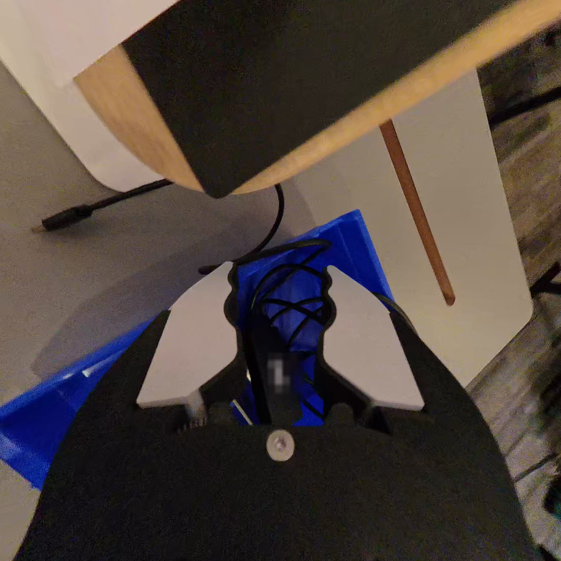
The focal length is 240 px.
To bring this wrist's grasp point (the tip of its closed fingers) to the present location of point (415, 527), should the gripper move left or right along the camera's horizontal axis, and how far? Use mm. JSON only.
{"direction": "right", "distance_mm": 23}

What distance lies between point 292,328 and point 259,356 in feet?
0.244

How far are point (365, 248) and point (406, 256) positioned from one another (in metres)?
0.178

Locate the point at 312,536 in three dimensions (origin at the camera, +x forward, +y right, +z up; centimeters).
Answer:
(3.9, 0.5, -4.3)

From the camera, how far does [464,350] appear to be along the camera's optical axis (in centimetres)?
38.4

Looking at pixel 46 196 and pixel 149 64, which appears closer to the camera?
pixel 149 64

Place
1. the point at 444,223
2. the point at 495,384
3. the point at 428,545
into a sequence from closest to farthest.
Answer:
the point at 428,545 < the point at 444,223 < the point at 495,384

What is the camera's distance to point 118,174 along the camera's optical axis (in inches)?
7.89

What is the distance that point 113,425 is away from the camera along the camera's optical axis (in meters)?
0.057

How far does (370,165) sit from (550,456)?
11.979 feet

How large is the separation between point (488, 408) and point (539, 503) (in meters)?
1.609

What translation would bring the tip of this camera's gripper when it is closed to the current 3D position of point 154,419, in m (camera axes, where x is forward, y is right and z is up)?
(-0.087, -0.031, -0.042)

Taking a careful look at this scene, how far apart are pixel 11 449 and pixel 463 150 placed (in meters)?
0.551

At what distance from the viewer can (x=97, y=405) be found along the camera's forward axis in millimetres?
60

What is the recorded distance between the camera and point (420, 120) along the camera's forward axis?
29.5cm

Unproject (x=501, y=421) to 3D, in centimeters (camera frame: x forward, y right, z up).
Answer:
(189.1, 177.6, -113.0)

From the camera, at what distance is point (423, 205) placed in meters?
0.317

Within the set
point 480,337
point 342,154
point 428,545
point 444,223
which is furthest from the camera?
point 480,337

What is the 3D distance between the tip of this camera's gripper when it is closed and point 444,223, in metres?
0.308

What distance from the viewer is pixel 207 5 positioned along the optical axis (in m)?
0.047

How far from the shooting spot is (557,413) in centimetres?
217.8

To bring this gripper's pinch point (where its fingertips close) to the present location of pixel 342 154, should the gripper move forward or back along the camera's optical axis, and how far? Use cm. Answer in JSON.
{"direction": "forward", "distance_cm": 12.3}

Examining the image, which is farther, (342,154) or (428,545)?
(342,154)

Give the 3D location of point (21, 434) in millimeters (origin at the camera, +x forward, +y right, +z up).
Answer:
(166, -183, -109)

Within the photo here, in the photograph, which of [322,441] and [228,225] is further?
[228,225]

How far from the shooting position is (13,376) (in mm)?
199

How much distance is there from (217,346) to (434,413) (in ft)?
0.209
